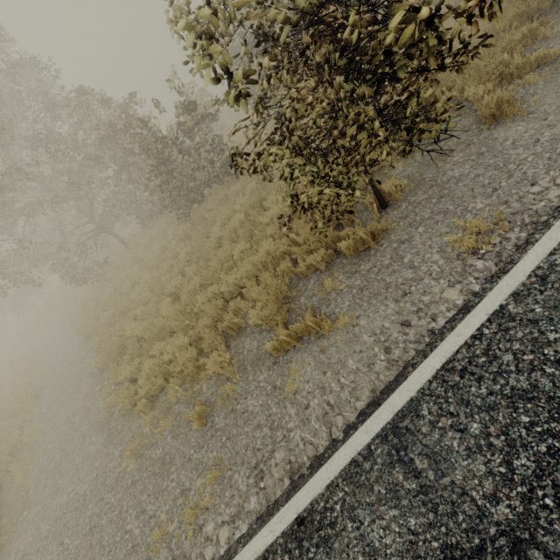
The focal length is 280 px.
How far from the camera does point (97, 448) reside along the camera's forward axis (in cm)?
650

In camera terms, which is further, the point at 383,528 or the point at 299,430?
the point at 299,430

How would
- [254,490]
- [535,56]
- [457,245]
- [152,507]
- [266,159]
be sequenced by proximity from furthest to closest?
1. [535,56]
2. [152,507]
3. [457,245]
4. [254,490]
5. [266,159]

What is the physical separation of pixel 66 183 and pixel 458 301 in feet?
53.8

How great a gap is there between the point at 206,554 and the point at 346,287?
3.88m

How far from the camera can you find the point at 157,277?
404 inches

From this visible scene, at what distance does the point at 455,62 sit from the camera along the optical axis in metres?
2.57

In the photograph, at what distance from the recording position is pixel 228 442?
4.12m

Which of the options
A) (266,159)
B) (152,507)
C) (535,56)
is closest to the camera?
(266,159)

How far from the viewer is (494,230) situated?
11.8 ft

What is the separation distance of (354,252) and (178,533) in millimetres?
4801

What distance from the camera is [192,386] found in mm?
5457

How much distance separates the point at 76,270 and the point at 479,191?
666 inches

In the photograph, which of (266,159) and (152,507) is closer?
(266,159)

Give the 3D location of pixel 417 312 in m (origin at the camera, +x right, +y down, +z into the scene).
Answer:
(1.74, 0.42, 3.54)

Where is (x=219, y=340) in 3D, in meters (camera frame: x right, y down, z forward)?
(-1.20, 1.20, 5.54)

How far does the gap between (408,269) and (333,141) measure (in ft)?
6.90

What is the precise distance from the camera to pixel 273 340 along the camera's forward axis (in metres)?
4.86

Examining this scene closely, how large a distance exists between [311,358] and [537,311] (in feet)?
8.57

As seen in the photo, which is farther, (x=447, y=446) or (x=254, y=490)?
(x=254, y=490)

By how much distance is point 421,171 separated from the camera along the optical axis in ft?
17.2

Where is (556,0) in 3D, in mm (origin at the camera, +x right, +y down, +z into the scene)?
(5931, -5987, 5996)

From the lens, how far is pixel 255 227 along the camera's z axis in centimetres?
787
